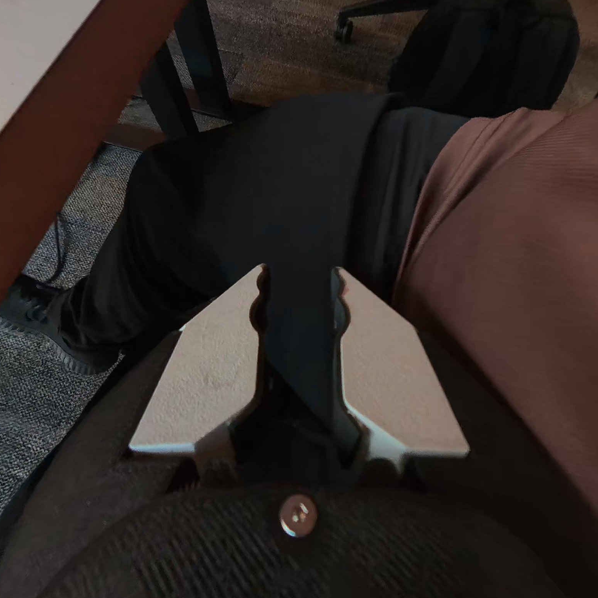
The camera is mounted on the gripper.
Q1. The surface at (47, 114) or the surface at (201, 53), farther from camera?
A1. the surface at (201, 53)

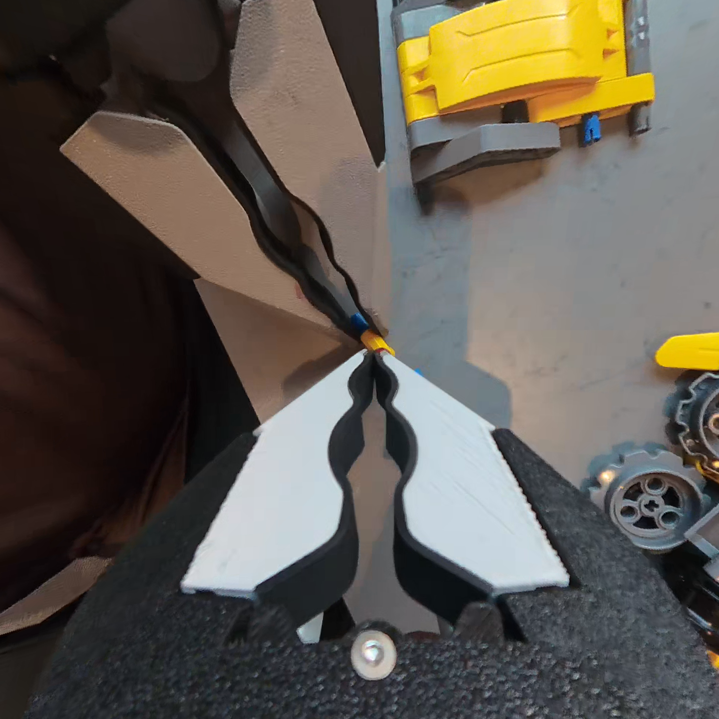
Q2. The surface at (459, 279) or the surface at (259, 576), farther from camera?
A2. the surface at (459, 279)

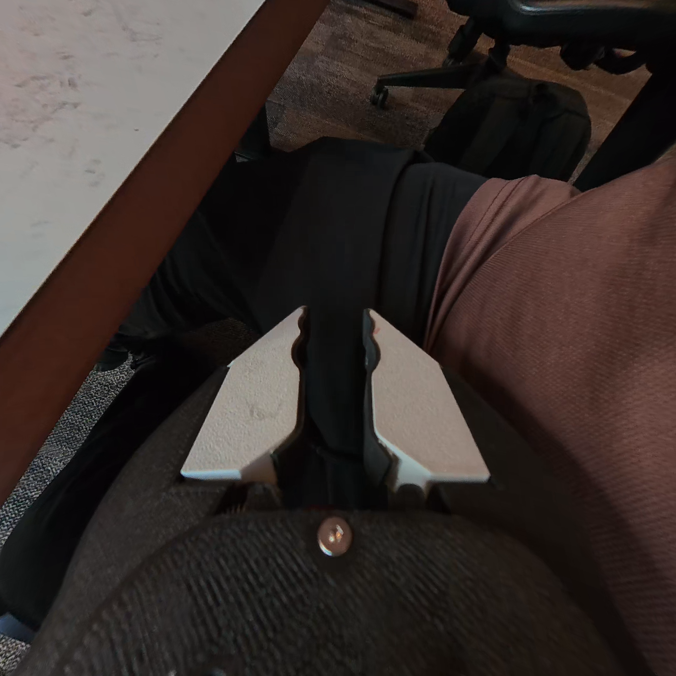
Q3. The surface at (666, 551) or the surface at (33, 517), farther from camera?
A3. the surface at (33, 517)

